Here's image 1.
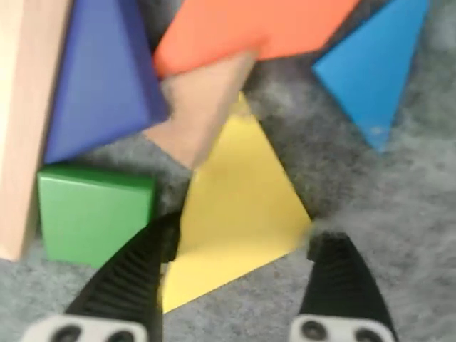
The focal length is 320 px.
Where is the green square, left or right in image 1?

left

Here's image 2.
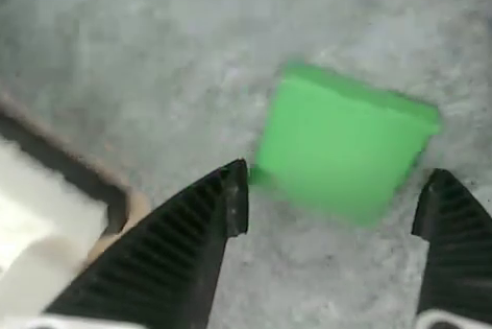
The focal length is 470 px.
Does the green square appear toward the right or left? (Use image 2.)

right

